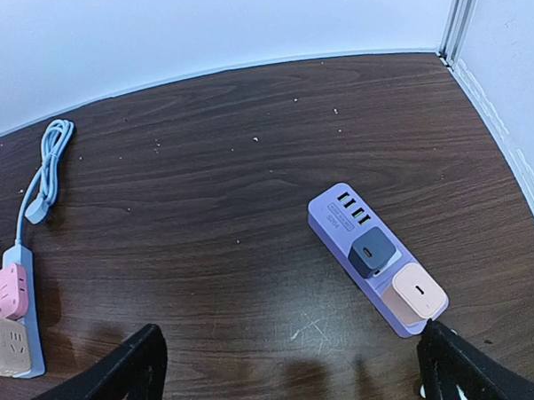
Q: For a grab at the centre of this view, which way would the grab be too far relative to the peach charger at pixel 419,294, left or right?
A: left
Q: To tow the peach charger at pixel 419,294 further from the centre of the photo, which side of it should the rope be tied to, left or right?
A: right
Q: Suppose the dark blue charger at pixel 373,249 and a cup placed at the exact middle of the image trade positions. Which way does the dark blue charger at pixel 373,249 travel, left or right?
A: left
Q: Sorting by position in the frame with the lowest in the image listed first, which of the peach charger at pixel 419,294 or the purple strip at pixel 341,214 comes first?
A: the peach charger
